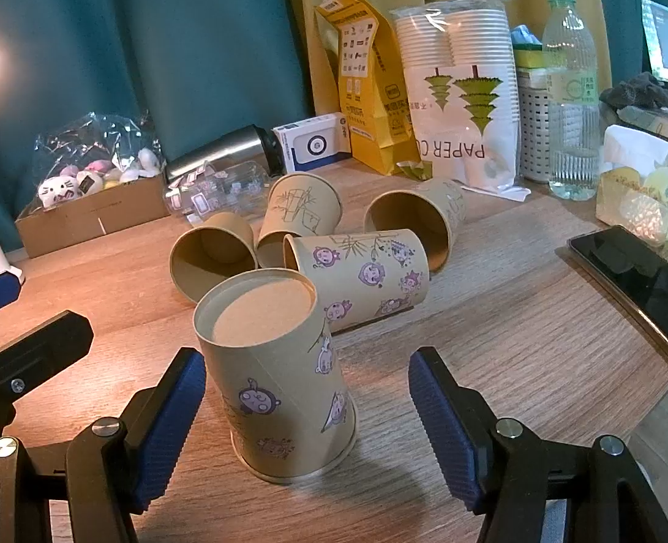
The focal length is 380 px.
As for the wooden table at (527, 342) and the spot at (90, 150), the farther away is the spot at (90, 150).
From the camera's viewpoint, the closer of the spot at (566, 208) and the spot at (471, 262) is the spot at (471, 262).
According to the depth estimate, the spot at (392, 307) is 24 centimetres from the camera.
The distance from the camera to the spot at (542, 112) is 35 centimetres.
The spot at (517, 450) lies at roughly 7 centimetres from the camera.
